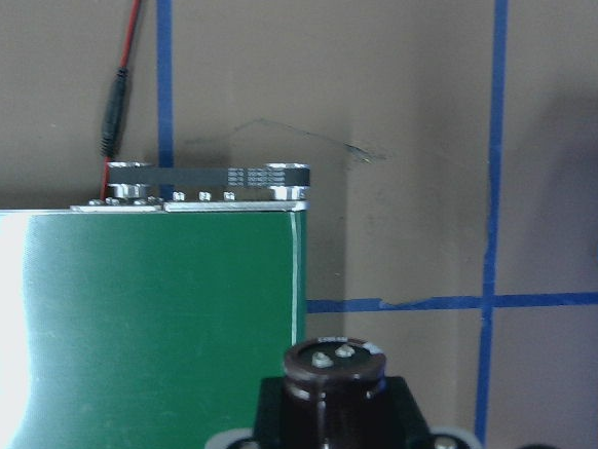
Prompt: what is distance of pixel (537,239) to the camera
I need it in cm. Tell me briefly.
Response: Depth: 36.1 centimeters.

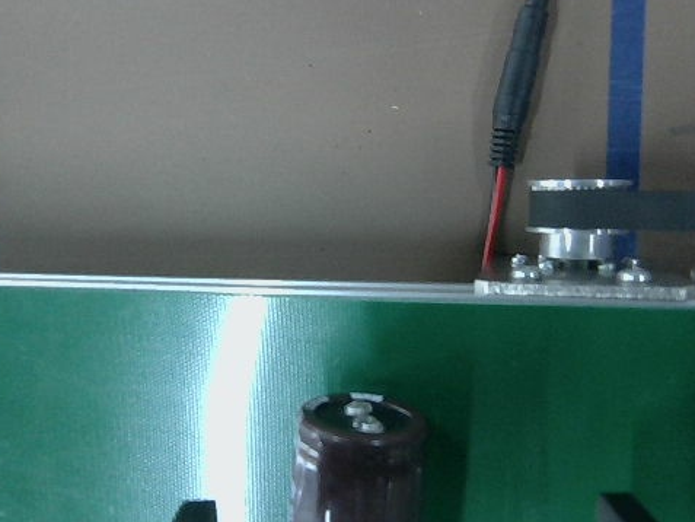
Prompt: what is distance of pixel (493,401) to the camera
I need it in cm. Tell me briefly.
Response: Depth: 16.6 centimeters.

